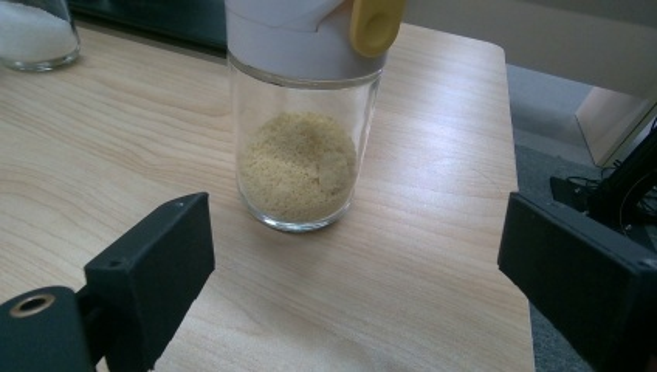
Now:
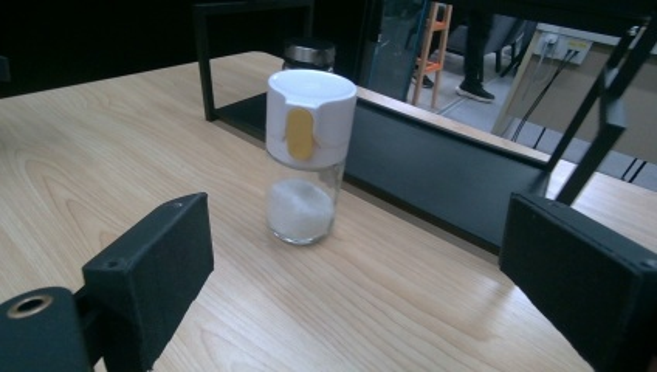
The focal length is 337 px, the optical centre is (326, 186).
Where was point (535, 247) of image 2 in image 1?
on the gripper
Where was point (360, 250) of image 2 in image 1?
[113, 72]
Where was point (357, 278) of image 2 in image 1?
[98, 89]
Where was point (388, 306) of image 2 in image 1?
[125, 103]
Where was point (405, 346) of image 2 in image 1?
[131, 125]
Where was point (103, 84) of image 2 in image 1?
out of view
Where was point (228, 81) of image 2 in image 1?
out of view
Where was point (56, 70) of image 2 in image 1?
out of view
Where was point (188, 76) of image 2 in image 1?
out of view
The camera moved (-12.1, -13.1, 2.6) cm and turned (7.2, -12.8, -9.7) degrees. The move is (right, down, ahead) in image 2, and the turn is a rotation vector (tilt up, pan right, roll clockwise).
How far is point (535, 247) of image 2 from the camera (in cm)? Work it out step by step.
Same point in image 1: it moves with the camera, so can't triangulate
Depth by eye ≈ 8.3 cm
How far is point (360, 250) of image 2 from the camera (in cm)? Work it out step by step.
Same point in image 1: (113, 72)
Lens distortion: small
Corrected for the turn = (113, 72) rotated by (-7.2, 12.8, 9.7) degrees = (227, 102)
Disparity in y = 102 − 250 = -148 px
Pixels from centre = 102 − 186 = -84 px
Depth = (focal length × move down − pixels from centre × move ahead) / disparity = (337 × (-13.1) − (-84) × 2.6) / (-148) = (-4414.7 − (-218.4)) / (-148) = -4196.3 / (-148) = 28.4 cm
